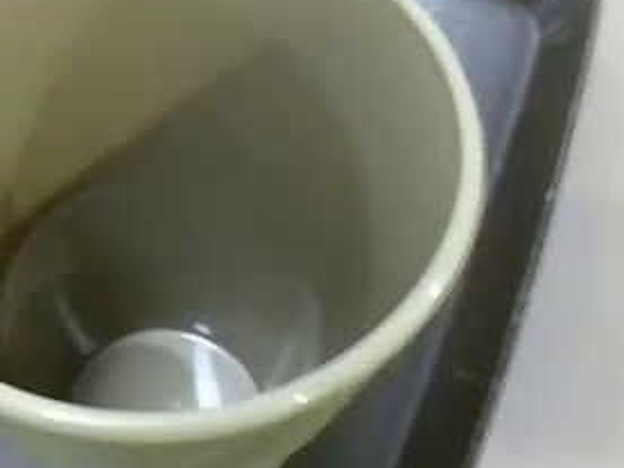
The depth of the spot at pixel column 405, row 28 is 12.2 cm.
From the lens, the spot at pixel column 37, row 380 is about 20.8 cm away.
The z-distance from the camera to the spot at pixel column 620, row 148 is 33.4 cm.
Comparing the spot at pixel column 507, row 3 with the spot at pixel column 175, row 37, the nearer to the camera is the spot at pixel column 175, row 37.
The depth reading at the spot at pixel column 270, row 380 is 24.5 cm.
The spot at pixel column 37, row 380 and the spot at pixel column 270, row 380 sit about 7.1 cm from each other.
